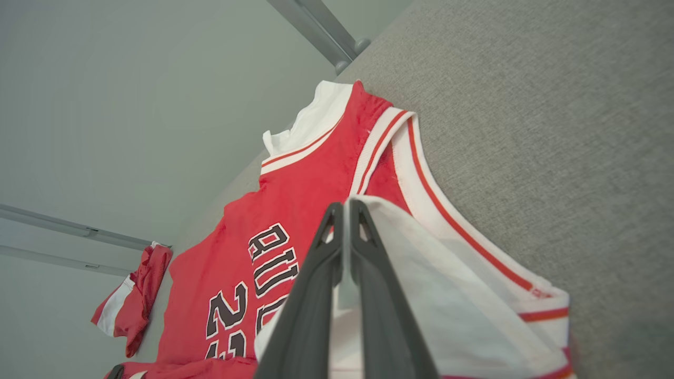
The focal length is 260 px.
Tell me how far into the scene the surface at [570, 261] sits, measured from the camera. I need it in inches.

4.2 inches

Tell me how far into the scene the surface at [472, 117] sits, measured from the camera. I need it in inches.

6.3 inches

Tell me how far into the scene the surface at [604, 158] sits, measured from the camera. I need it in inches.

4.3 inches

